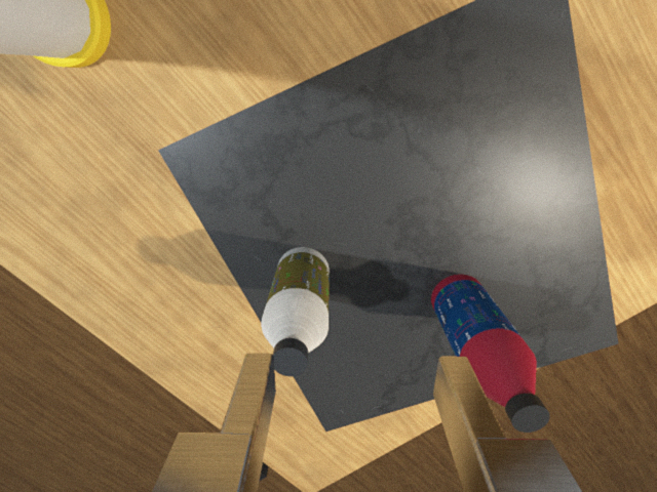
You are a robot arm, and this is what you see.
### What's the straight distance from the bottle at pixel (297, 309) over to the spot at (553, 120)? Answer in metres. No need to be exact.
around 0.33 metres

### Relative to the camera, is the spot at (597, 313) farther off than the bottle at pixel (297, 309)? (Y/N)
Y

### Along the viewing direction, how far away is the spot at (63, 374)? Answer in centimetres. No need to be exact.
around 165 centimetres

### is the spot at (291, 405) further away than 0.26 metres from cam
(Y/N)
Y

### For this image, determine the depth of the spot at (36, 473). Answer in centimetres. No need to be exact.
around 191 centimetres

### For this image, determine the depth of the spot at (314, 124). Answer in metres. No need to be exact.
around 0.39 metres

